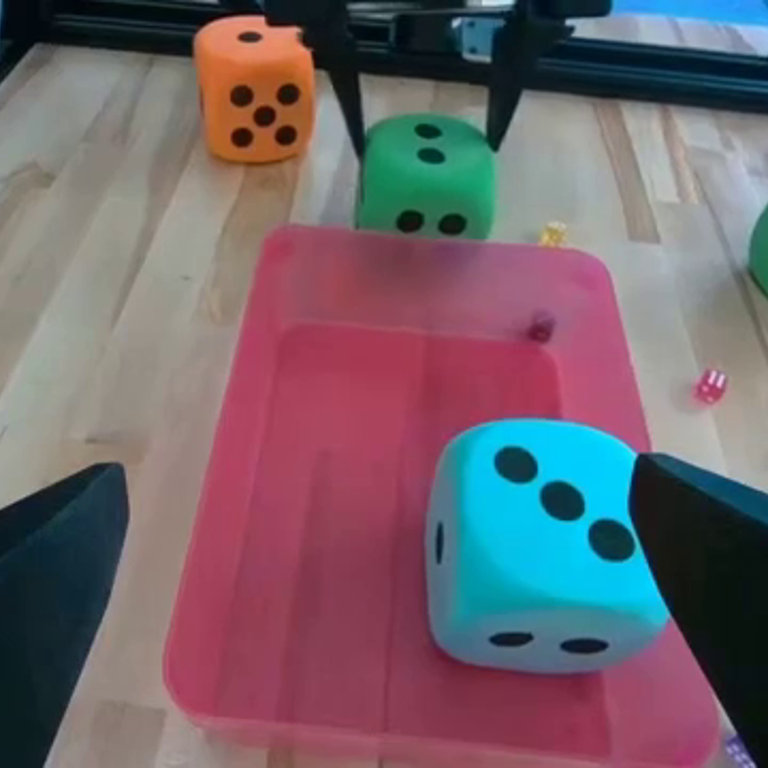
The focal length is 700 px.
Operator: If the camera were rotated 180 degrees about its viewing axis, would the teal die at (x=542, y=596) appear to the left of the gripper?
Robot: yes
Operator: In a left-right flipped copy of this picture, which side would the teal die at (x=542, y=596) be on relative to the tiny red die at (x=709, y=387), left or right?
Robot: right
Operator: Suppose you stand behind the camera facing the same way. Which shoulder, left or right, is the orange die at (x=254, y=62) farther from?
Robot: right
Operator: In a horizontally flipped copy of this photo, which side would the tiny red die at (x=709, y=387) be on compared with the orange die at (x=254, y=62), left or right?
Robot: left
Operator: If the two were slid sideways, each keeping its distance from the camera, until they overlapped in the picture, which of the teal die at (x=542, y=596) or the orange die at (x=254, y=62) would be on top?
Robot: the teal die
Operator: If a radar at the camera scanned the scene, which of the teal die at (x=542, y=596) or the orange die at (x=254, y=62) would give the shorter echo delay?
Robot: the teal die
